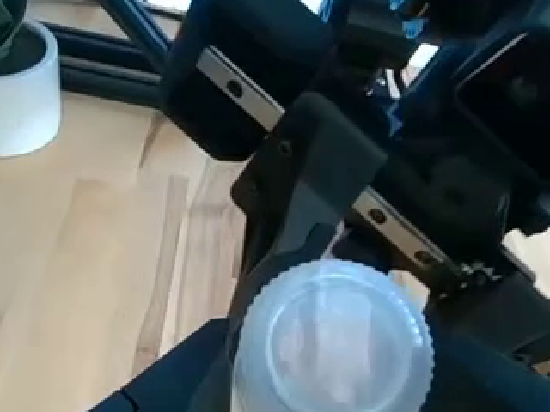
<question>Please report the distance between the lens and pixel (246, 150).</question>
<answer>20.0 centimetres</answer>
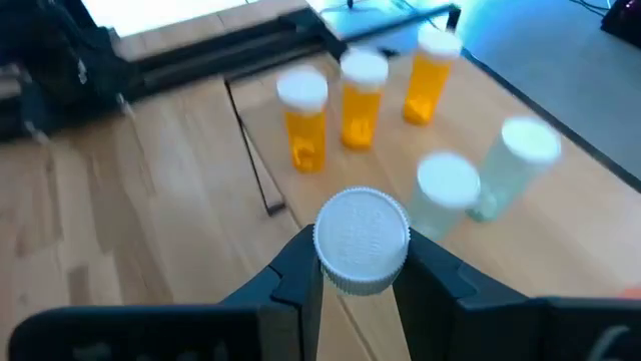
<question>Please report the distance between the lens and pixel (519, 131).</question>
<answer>15.0 centimetres</answer>
